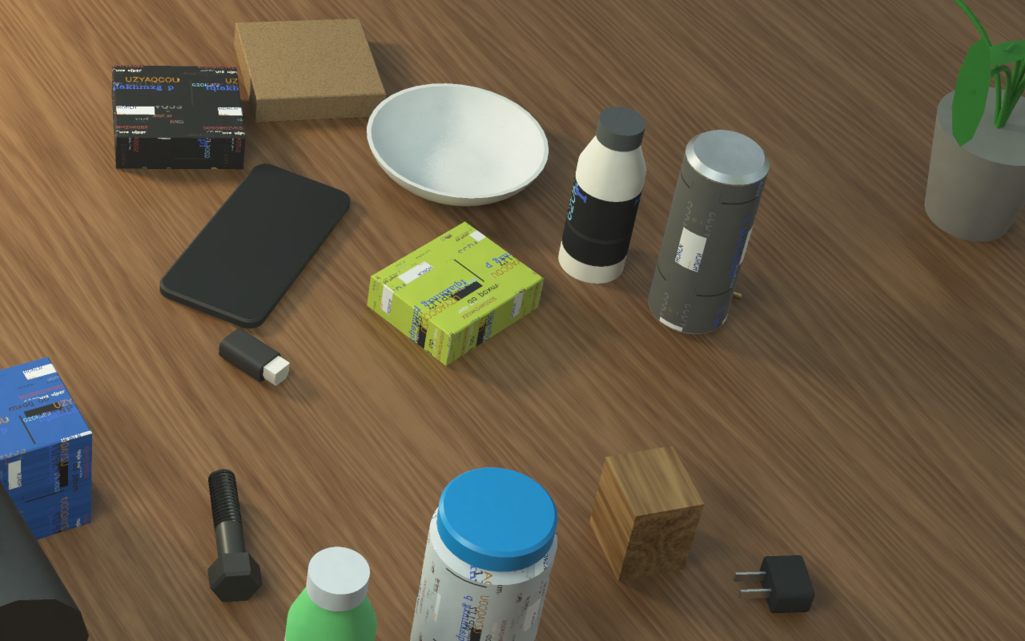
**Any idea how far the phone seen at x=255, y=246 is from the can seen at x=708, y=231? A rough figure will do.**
around 0.3 m

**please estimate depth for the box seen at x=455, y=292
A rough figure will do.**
around 1.4 m

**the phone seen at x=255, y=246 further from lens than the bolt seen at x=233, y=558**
yes

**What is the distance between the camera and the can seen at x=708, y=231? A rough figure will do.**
around 1.3 m

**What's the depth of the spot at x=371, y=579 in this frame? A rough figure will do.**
around 1.2 m

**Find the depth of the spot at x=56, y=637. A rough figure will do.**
around 0.9 m

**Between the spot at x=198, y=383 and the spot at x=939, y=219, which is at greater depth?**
the spot at x=939, y=219

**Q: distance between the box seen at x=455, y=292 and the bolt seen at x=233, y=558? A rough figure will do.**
around 0.3 m

